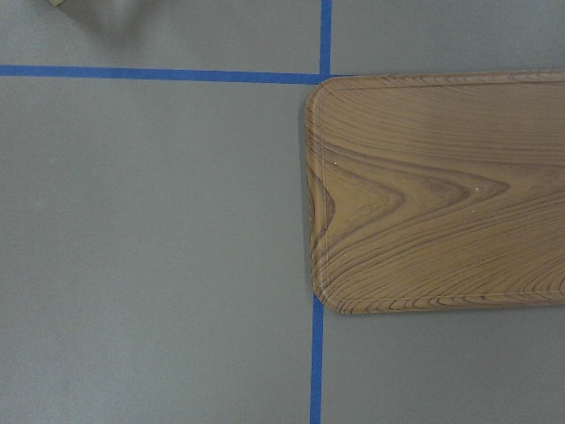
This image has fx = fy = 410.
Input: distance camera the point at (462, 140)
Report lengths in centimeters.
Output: roughly 37.4 cm
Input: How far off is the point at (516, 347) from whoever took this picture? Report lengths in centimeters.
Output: roughly 38.2 cm
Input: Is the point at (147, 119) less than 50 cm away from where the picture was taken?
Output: yep
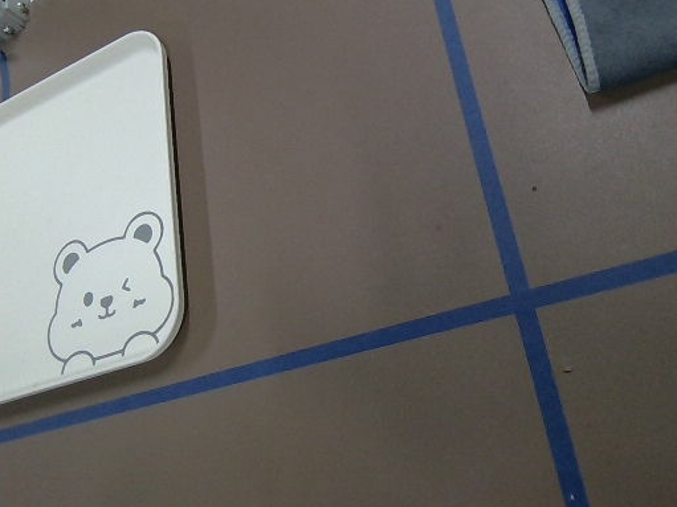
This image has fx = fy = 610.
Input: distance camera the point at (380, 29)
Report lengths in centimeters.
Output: roughly 39.3 cm
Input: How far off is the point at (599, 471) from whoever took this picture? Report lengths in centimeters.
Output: roughly 27.6 cm
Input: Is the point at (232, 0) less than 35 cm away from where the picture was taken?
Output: nope
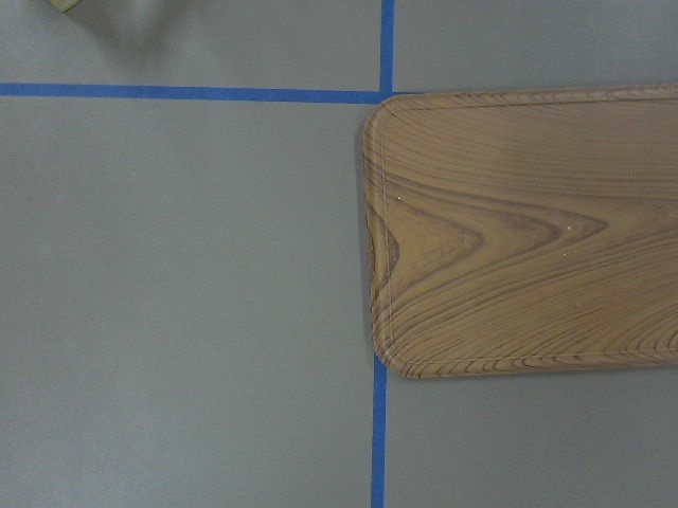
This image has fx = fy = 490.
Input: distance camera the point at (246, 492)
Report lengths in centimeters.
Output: roughly 37.8 cm
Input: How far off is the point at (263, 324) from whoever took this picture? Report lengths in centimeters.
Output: roughly 38.2 cm
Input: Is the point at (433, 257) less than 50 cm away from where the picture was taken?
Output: yep
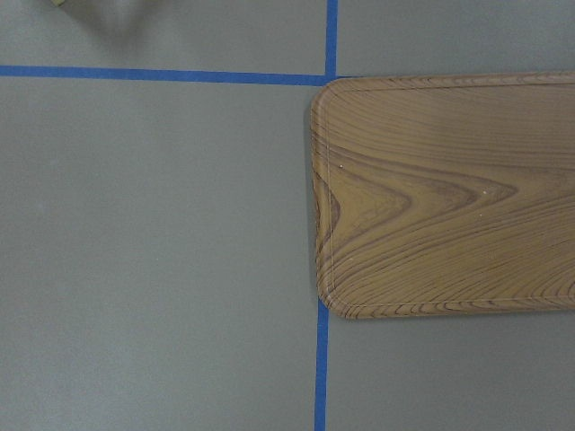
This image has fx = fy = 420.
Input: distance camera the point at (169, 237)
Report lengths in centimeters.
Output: roughly 38.3 cm
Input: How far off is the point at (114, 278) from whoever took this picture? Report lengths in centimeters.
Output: roughly 38.2 cm
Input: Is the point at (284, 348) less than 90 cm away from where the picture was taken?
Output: yep
